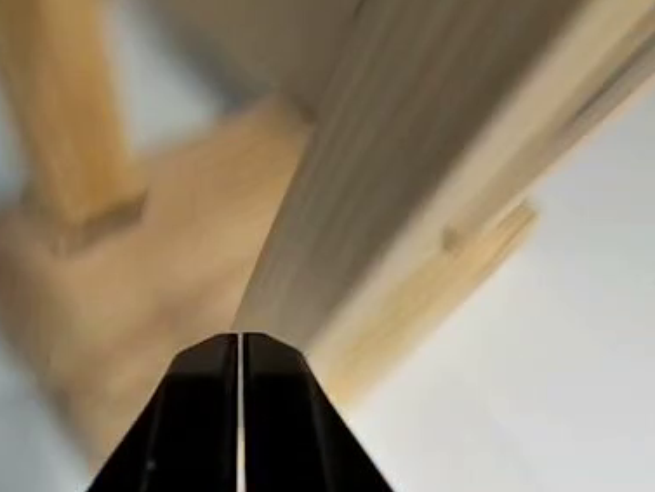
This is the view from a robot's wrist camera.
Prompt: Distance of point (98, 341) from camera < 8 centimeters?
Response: No

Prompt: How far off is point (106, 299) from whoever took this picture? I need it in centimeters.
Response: 18.9 centimeters from the camera.

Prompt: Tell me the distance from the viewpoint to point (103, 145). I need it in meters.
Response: About 0.191 meters.

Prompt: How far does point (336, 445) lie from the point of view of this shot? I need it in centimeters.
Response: Its depth is about 6.8 centimeters.

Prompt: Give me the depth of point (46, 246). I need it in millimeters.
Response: Approximately 198 millimeters.

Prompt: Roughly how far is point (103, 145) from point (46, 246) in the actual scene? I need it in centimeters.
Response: Estimated: 4.7 centimeters.

